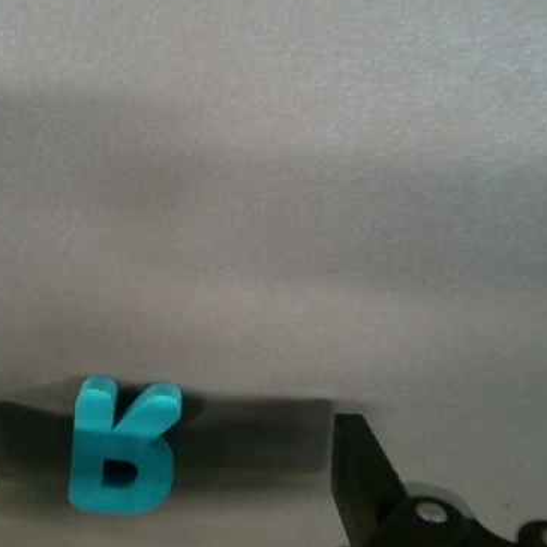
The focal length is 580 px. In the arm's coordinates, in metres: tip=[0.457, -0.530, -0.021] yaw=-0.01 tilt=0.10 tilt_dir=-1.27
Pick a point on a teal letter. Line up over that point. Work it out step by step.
Teal letter: at (123, 462)
Where the gripper would land: (163, 441)
Offset right in the image ≈ -0.009 m
Offset up in the image ≈ 0.005 m, ignoring height (the point only appears below the landing spot because of the viewpoint)
Image right, in the arm's axes = (cos(yaw), sin(yaw)) = (cos(-0.01), sin(-0.01)) = (1.000, -0.010)
Image up, in the arm's axes = (-sin(yaw), cos(yaw)) = (0.010, 1.000)
Move = offset right · image right + offset up · image up = -0.009 · (1.000, -0.010) + 0.005 · (0.010, 1.000) = (-0.009, 0.005) m
Target = tip + move = (0.457, -0.530) + (-0.009, 0.005) = (0.448, -0.525) m
Length of the move = √((-0.009)² + 0.005²) = 0.010 m
Lined up to begin with (within 0.02 m)? 0.010 < 0.02, so yes
